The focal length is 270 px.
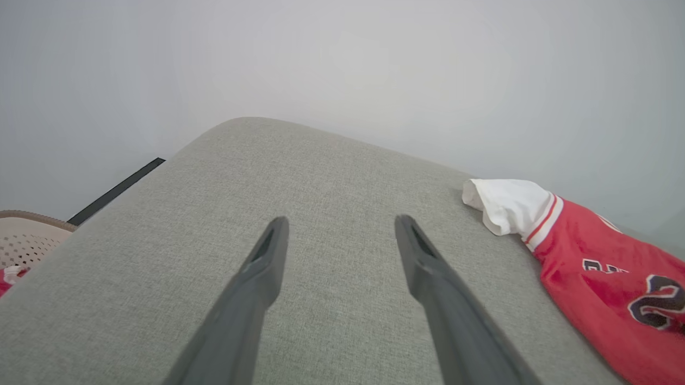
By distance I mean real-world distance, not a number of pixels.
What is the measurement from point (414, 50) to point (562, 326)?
0.476 metres

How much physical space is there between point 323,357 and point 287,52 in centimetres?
55.0

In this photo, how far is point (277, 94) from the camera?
23.89 inches

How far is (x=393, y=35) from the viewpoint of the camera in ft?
1.607

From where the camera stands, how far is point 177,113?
0.695m

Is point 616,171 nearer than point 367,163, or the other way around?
point 367,163

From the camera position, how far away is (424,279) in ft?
0.257

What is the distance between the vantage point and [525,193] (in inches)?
12.46

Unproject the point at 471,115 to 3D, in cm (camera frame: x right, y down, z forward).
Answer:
(26.8, -16.0, 55.1)

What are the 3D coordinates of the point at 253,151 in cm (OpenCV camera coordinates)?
(-12.4, -5.6, 36.9)

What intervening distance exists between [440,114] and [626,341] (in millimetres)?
454

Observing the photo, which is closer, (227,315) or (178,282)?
(227,315)

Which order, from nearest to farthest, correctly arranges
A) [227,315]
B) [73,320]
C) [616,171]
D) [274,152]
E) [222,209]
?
[227,315], [73,320], [222,209], [274,152], [616,171]

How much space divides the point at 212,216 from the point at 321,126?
41.5 centimetres

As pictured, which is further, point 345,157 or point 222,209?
point 345,157

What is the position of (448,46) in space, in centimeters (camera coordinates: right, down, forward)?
(19.7, -27.1, 48.3)

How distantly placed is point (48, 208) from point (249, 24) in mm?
586

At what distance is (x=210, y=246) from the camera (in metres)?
0.240

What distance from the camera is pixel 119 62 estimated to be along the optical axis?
0.582 meters

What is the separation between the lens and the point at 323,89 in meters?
0.579

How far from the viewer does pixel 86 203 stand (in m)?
0.641

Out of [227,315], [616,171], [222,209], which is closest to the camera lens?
[227,315]

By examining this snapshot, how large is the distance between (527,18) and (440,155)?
294mm
